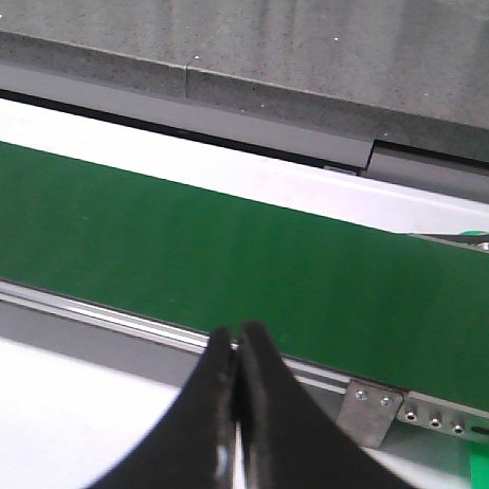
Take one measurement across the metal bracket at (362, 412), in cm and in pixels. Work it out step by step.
Physical size ≈ 3.3 cm
Opposite edges: (342, 405), (392, 422)
Size in the image = sqrt((392 - 342)^2 + (422 - 405)^2) = 53 px
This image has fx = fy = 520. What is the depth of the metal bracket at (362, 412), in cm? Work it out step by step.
Distance = focal length * physical size / size in the image = 520 * 3.3 / 53 = 32.4 cm
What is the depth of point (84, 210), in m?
0.425
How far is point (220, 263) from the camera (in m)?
0.395
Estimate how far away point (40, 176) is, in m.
0.451
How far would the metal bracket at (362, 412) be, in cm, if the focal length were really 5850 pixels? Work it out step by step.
Distance = focal length * physical size / size in the image = 5850 * 3.3 / 53 = 364.2 cm
